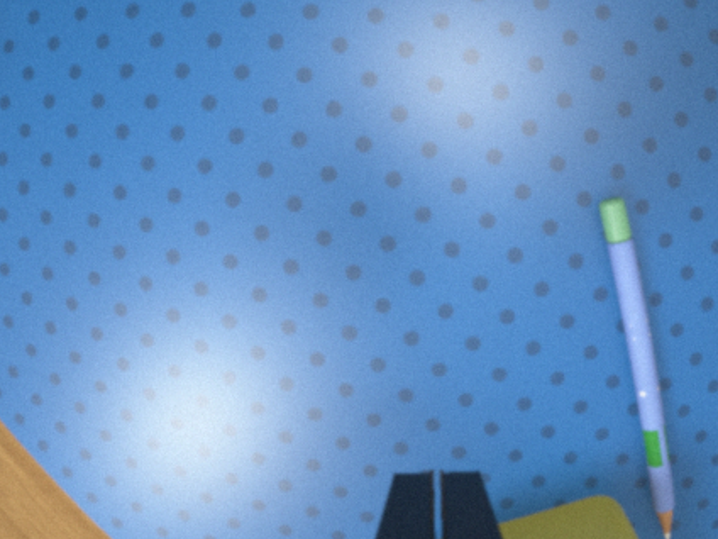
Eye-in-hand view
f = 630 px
- Less than 37 centimetres between the lens and pixel <122, 470>?
- yes
- Estimate the distance between the camera and the pen at <640, 355>.
- 18.4 centimetres
- Under 30 centimetres from the camera, pixel <519, 116>?
- yes
- Pixel <508, 288> is how far from the camera?
- 19.1 centimetres
